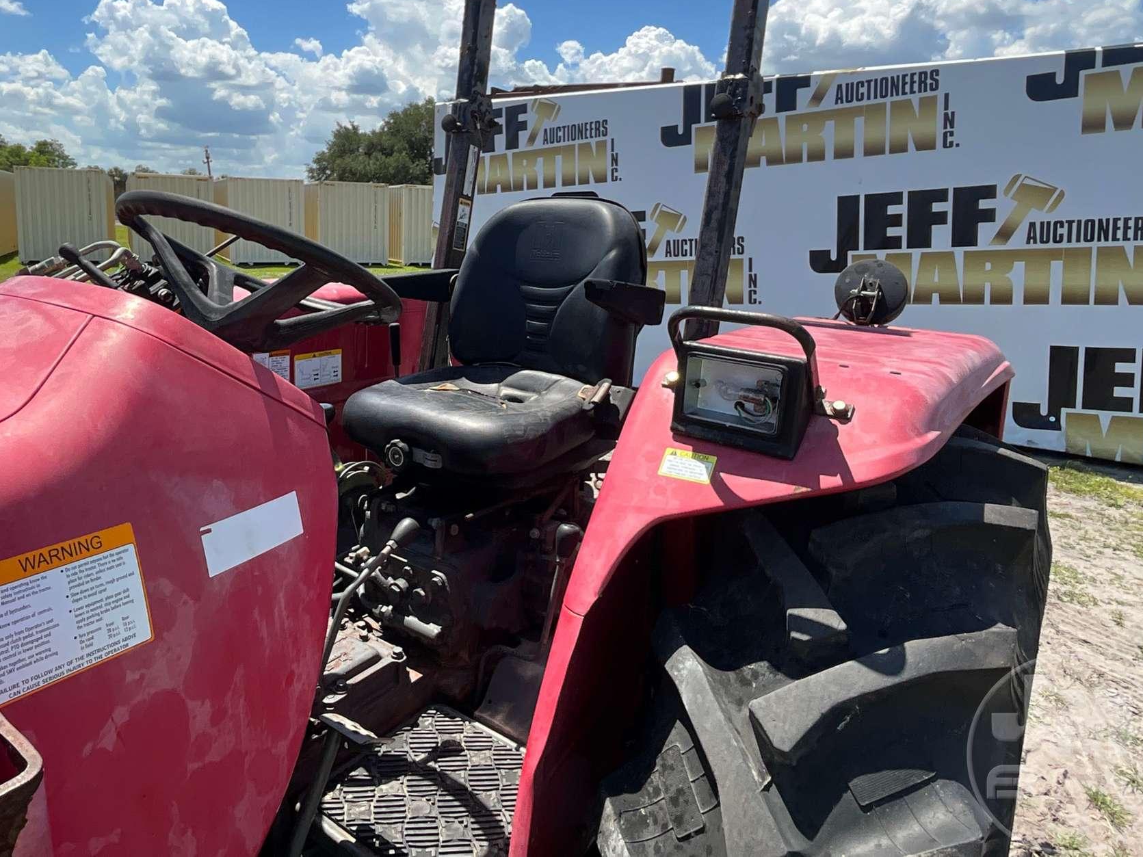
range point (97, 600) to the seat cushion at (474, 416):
0.87 meters.
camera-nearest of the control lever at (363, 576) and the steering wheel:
The steering wheel.
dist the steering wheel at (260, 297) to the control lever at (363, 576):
0.56 meters.
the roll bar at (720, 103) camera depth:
1.79 meters.
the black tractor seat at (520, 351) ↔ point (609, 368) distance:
0.24 meters.
